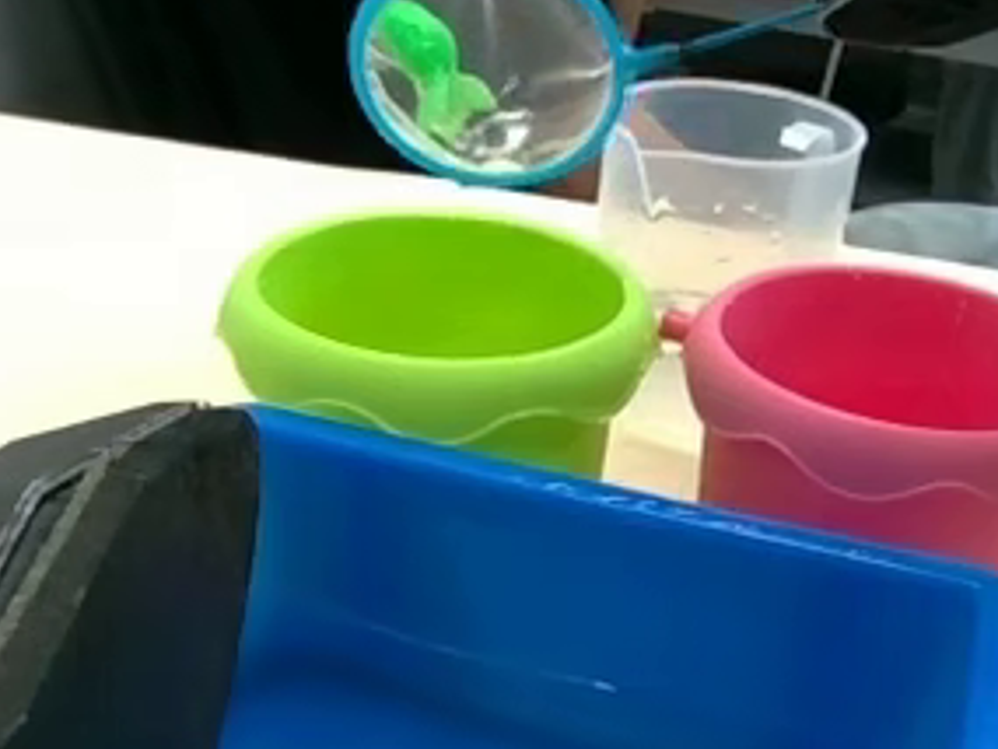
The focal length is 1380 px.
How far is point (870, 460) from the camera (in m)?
0.345
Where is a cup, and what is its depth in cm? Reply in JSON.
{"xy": [470, 334], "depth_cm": 44.3}
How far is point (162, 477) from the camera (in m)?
0.078
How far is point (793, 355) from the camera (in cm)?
42.3
